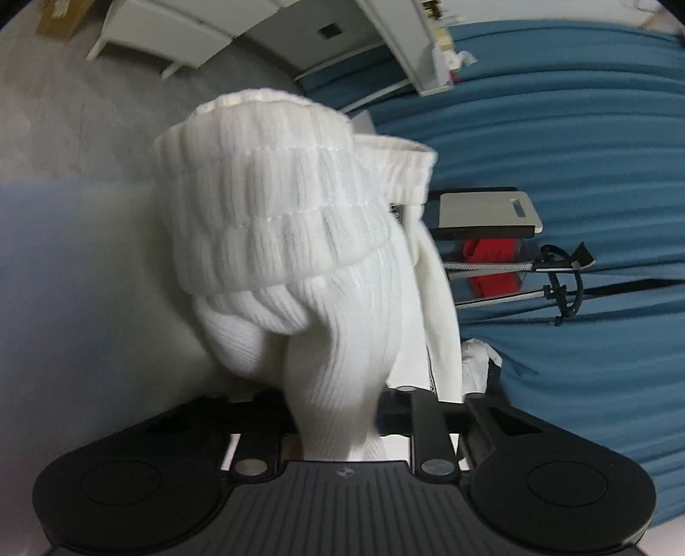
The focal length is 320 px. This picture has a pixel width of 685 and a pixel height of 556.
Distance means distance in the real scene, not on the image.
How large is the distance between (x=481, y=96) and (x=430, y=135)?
0.384 m

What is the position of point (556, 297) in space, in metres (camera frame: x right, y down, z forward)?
(0.845, -0.010, 1.072)

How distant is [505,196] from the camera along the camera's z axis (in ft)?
3.778

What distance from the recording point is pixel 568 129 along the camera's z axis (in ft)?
3.885

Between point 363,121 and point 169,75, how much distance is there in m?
0.735

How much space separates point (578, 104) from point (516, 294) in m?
1.158

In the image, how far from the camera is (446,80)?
111.0 cm

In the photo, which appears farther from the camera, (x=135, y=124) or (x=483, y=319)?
(x=483, y=319)

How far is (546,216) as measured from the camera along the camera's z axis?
1.321m

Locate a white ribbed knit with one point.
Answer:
(291,239)

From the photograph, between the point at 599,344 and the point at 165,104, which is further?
the point at 599,344

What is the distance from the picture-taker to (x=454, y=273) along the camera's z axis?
1451 millimetres

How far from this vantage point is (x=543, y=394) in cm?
142.0

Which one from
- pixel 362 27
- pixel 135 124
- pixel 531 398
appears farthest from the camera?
pixel 531 398

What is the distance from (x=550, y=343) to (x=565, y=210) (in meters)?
0.680

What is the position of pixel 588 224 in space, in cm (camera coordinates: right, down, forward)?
(123.5, -38.1, 123.3)

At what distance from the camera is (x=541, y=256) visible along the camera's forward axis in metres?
1.256

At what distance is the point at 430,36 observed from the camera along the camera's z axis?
846mm
